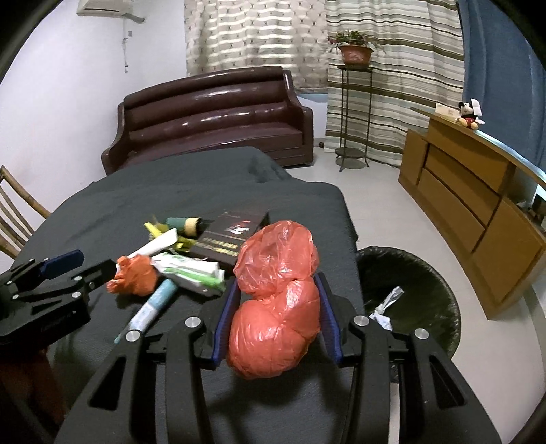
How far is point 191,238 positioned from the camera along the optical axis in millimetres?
231

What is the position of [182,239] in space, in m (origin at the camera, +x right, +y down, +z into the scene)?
(-0.099, 0.010, 0.206)

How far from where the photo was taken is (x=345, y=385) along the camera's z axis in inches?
4.26

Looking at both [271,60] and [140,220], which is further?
[271,60]

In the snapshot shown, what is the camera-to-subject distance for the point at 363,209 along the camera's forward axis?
1.27m

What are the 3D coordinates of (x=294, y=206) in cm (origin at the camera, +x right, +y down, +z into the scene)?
(2.3, -3.1, 27.1)

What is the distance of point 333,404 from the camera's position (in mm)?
99

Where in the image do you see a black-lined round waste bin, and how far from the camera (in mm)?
[410, 290], 335 mm

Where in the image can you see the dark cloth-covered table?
(191, 184)

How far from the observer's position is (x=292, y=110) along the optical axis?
168.1 cm

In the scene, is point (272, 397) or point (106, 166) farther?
point (106, 166)

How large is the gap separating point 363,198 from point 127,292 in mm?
1448

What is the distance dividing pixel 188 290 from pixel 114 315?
0.09m

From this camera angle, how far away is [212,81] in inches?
63.58

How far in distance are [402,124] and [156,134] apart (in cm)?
229.9

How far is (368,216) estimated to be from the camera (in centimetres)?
120.5

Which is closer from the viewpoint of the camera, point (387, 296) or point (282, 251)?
point (282, 251)

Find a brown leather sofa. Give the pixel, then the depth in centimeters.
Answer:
(212,116), 173.2 centimeters

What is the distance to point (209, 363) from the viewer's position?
0.06 metres

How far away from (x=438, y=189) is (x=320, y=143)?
1.49 meters
